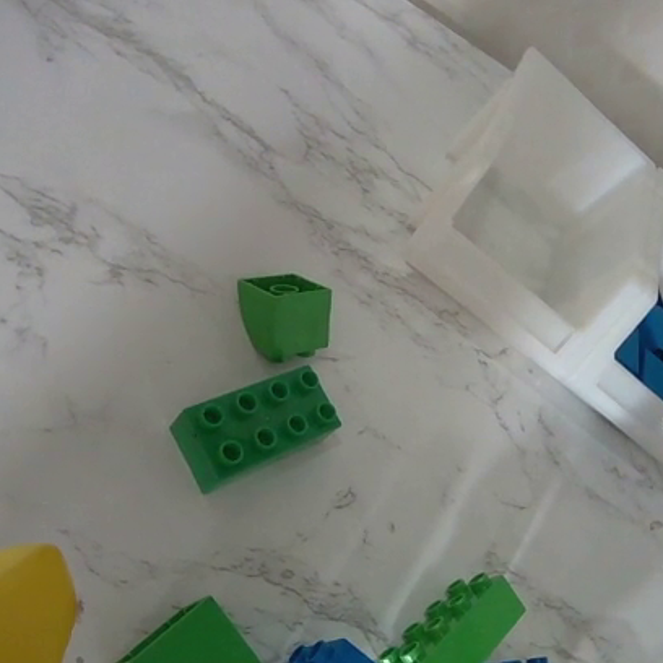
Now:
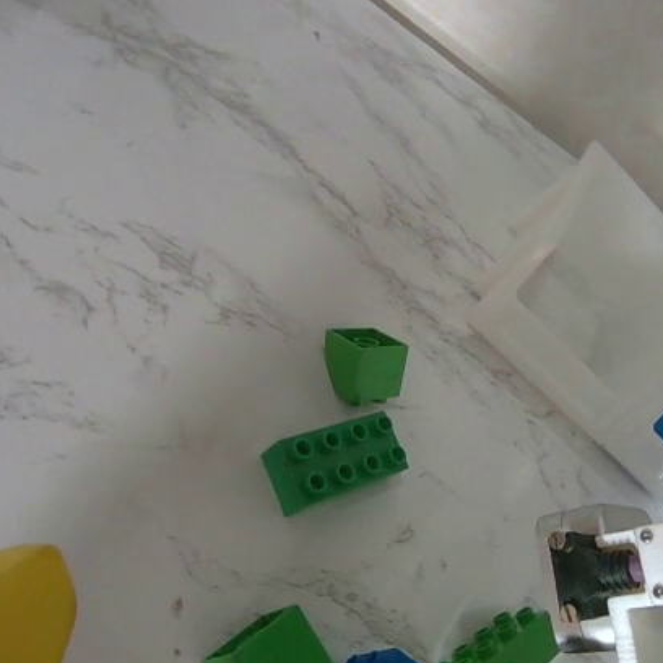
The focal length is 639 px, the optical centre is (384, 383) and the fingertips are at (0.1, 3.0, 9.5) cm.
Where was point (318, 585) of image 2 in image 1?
[247, 565]
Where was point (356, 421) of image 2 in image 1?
[276, 379]
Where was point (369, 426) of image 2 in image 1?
[291, 383]
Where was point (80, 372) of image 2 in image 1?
out of view
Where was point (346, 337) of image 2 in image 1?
[260, 286]
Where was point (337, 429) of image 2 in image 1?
[252, 391]
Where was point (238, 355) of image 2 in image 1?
[134, 316]
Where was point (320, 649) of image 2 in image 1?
[241, 643]
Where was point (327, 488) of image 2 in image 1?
[244, 457]
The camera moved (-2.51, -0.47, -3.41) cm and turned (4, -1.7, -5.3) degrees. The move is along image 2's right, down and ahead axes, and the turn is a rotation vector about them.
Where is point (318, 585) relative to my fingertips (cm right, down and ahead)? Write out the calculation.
In image 1: (247, 565)
Lens distortion: small
Corrected for the turn = (247, 565) rotated by (-4, 1.7, 5.3) degrees = (245, 600)
Shift in x = 245 - 318 = -73 px
Pixels from centre = 245 - 384 = -139 px
Depth = (focal length * move right - pixels from centre * move ahead) / shift = (639 * (-2.51) - (-139) * (-3.41)) / (-73) = (-1603.89 - 473.99) / (-73) = -2077.88 / (-73) = 28.5 cm
Right of the camera = (x - centre x) * depth / focal length = (318 - 384) * 28.5 / 639 = -2.9 cm
Down from the camera = (y - centre y) * depth / focal length = (585 - 383) * 28.5 / 639 = 9.0 cm
From the fingertips = (right, down, depth) - fingertips = (-2.9, 9.0, 28.5) - (0.1, 3.0, 9.5) = (-3.0, 6.0, 19.0) cm
Would the fingertips close on that exact spot? no
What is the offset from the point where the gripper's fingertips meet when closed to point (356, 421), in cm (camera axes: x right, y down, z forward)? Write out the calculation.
In image 1: (276, 379)
Lens distortion: small
Corrected for the turn = (276, 379) rotated by (-4, 1.7, 5.3) degrees = (294, 414)
Shift in x = 294 - 356 = -62 px
Pixels from centre = 294 - 384 = -90 px
Depth = (focal length * move right - pixels from centre * move ahead) / shift = (639 * (-2.51) - (-90) * (-3.41)) / (-62) = (-1603.89 - 306.9) / (-62) = -1910.79 / (-62) = 30.8 cm
Right of the camera = (x - centre x) * depth / focal length = (356 - 384) * 30.8 / 639 = -1.3 cm
Down from the camera = (y - centre y) * depth / focal length = (421 - 383) * 30.8 / 639 = 1.8 cm
From the fingertips = (right, down, depth) - fingertips = (-1.3, 1.8, 30.8) - (0.1, 3.0, 9.5) = (-1.4, -1.2, 21.3) cm
Would the fingertips close on that exact spot? no
